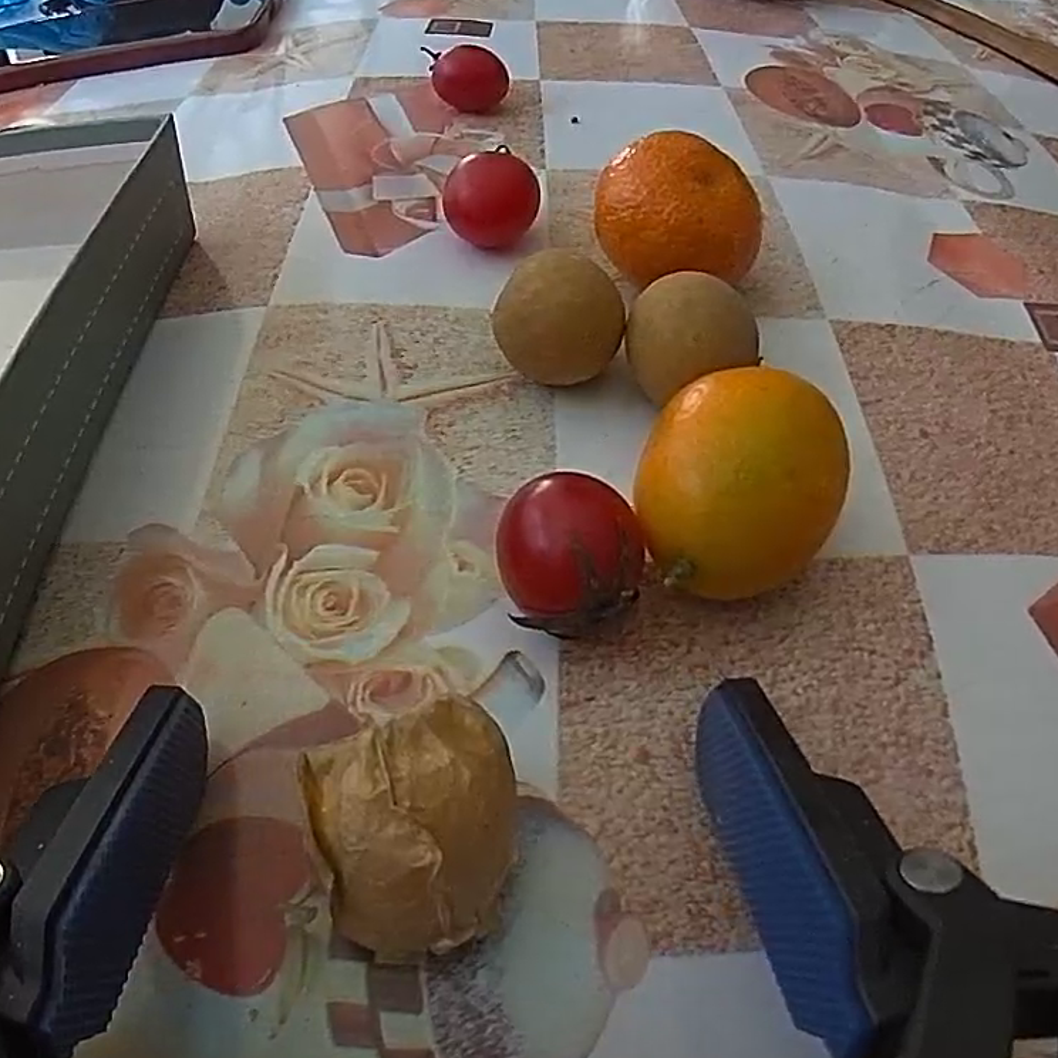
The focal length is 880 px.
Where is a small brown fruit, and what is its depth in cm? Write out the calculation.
Location: (559, 319)
Endpoints: (529, 379), (589, 259)
Span in the image = sqrt((589 - 529)**2 + (379 - 259)**2) = 134 px
True span ~ 2.6 cm
Depth = focal length * true span / span in the image = 880 * 2.6 / 134 = 17.1 cm
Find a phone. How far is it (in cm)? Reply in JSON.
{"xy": [204, 23], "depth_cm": 32.0}
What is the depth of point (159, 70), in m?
0.305
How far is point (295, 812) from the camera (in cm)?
11.5
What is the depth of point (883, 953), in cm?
6.4
